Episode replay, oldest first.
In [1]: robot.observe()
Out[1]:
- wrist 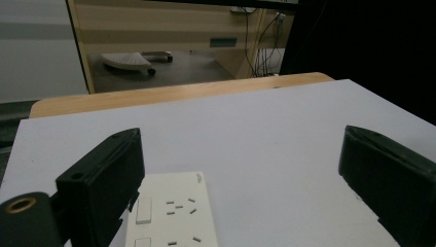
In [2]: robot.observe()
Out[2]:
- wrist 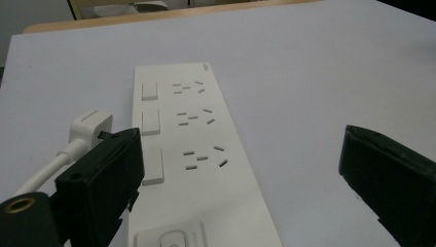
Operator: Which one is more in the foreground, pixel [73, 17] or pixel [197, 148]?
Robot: Pixel [197, 148]
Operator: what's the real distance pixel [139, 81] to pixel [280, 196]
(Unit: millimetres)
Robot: About 173 millimeters
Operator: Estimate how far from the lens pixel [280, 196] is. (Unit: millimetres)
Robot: About 176 millimeters
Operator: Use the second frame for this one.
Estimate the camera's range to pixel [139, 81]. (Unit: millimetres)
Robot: About 229 millimeters
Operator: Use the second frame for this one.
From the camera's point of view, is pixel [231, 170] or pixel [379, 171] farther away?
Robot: Pixel [231, 170]
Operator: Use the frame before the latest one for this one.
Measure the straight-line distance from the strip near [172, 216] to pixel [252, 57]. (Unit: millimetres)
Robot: About 1802 millimeters
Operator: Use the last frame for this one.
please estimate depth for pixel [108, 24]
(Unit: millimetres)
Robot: About 432 millimeters
